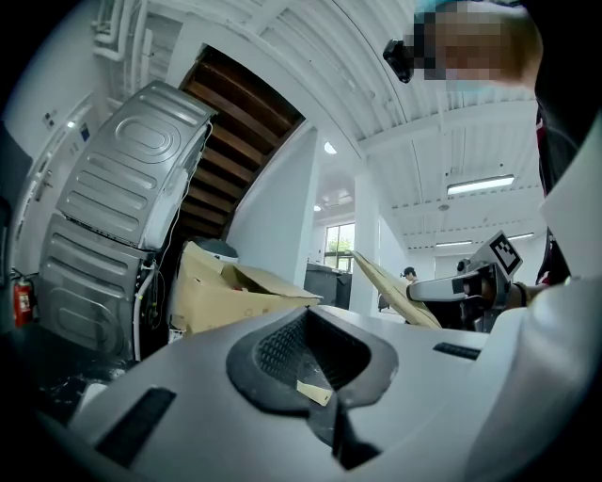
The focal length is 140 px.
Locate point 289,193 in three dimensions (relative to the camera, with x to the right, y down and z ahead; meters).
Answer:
(-0.117, -0.404, 1.218)

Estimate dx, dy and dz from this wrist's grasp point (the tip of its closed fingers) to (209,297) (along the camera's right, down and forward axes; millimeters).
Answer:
(-274, 115, 236)

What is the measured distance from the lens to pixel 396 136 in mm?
1202

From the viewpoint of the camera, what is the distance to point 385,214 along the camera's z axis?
265.8 cm

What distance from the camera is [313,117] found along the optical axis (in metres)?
1.121

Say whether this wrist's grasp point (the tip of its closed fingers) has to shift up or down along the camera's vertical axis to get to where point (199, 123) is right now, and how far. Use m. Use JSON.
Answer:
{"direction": "up", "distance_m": 0.655}

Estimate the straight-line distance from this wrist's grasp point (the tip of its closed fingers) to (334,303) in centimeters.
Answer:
138.7

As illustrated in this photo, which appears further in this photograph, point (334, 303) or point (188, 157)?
point (334, 303)

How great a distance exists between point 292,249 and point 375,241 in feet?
3.179

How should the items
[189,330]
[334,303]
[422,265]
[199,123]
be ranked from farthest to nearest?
[422,265], [334,303], [199,123], [189,330]

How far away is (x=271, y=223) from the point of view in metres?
1.269

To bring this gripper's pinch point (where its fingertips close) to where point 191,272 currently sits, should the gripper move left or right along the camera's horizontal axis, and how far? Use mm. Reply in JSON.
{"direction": "left", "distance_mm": 371}

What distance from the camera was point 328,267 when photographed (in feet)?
3.986

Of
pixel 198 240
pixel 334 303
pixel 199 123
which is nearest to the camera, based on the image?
pixel 199 123

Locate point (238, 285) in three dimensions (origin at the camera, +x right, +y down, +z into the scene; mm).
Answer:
(-389, 284, 798)

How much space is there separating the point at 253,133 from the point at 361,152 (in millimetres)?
1260

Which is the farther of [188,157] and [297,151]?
[297,151]

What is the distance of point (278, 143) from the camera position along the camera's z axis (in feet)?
4.666

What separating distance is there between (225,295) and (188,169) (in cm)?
81.7

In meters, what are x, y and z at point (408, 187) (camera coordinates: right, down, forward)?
(1.914, -0.926, 2.130)

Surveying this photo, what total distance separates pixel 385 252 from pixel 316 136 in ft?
19.168

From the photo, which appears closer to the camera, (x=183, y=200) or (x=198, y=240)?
(x=198, y=240)

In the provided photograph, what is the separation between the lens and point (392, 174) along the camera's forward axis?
1951 millimetres

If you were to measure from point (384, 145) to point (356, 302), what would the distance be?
5.880ft

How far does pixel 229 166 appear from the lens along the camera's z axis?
1.425 meters

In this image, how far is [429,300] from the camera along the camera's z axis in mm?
147

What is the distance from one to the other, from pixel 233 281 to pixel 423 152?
8.575 feet
